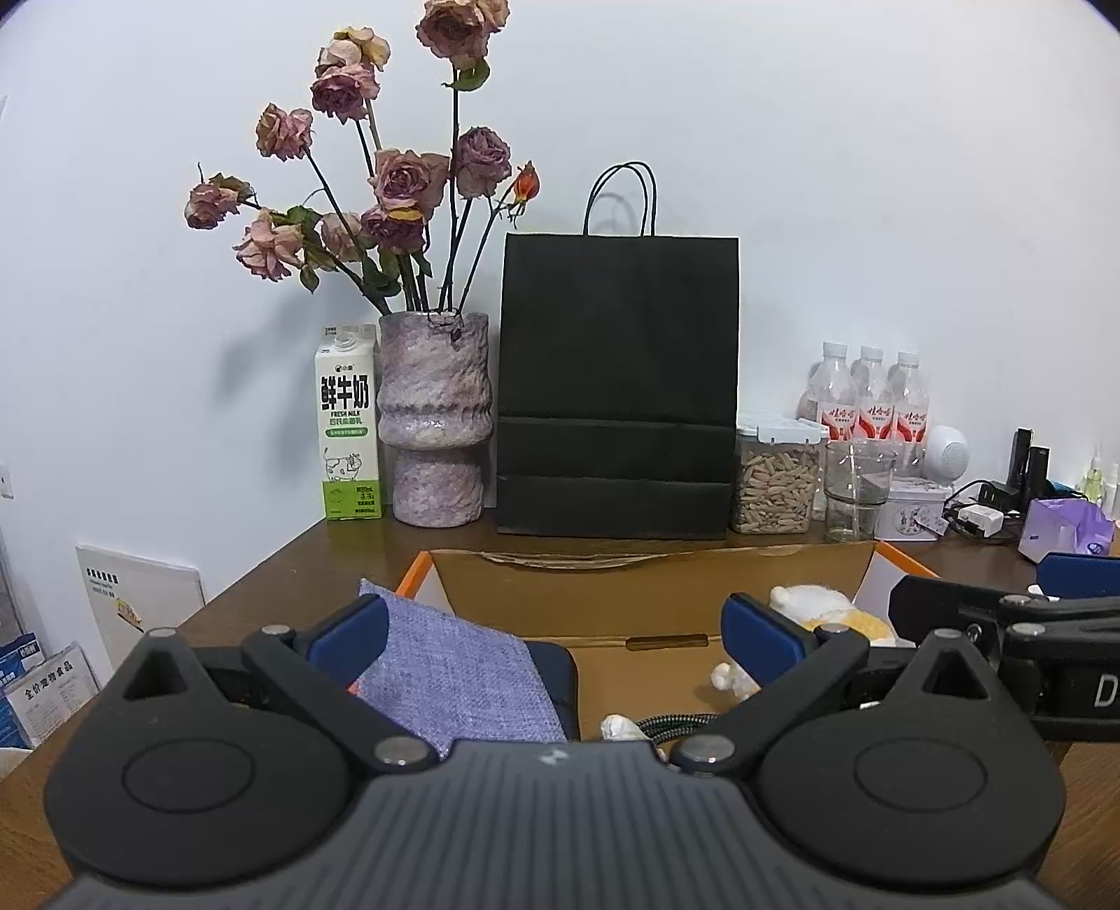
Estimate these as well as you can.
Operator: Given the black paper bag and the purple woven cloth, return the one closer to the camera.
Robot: the purple woven cloth
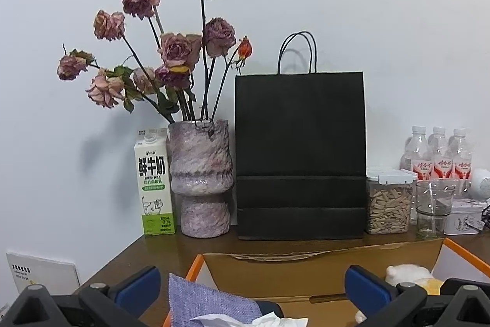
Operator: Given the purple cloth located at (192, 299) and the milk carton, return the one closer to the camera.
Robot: the purple cloth
